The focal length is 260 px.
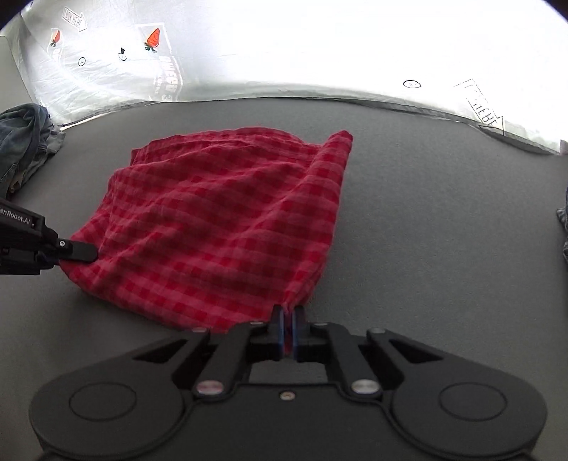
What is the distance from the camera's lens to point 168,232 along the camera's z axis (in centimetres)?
16.4

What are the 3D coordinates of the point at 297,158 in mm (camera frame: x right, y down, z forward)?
(5, -66, 196)

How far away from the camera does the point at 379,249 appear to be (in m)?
0.207

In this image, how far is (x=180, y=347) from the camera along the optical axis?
0.258 feet

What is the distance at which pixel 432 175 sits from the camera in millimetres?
263

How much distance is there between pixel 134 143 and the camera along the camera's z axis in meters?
0.377

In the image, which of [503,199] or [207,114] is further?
[207,114]

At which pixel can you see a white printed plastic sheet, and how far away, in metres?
(284, 53), 0.341 metres

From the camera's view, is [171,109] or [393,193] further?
[171,109]

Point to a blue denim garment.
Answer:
(25, 142)

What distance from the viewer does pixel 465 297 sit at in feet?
0.562

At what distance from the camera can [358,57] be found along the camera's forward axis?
1.037 feet

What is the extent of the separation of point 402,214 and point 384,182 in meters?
0.046

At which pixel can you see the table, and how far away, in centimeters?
[444, 213], 22.7 centimeters

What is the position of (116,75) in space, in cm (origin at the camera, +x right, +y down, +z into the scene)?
(-42.0, -40.7, 43.7)

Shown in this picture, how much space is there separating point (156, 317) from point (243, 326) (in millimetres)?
98

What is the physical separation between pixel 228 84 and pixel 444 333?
501mm

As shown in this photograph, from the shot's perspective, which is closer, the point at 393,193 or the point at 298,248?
the point at 298,248

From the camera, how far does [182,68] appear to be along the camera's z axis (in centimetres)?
40.3

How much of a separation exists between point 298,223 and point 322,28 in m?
0.327
